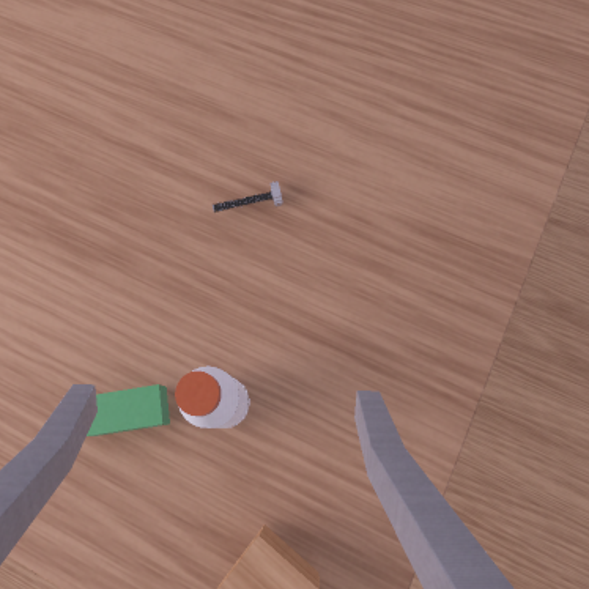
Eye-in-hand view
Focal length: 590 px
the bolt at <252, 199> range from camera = 56.3 cm.
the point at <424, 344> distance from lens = 54.4 cm.
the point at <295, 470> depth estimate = 52.3 cm.
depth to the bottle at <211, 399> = 40.4 cm.
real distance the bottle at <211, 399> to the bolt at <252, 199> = 22.8 cm.
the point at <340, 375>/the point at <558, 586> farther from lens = The point at <558, 586>.
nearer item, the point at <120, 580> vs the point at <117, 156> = The point at <120, 580>.
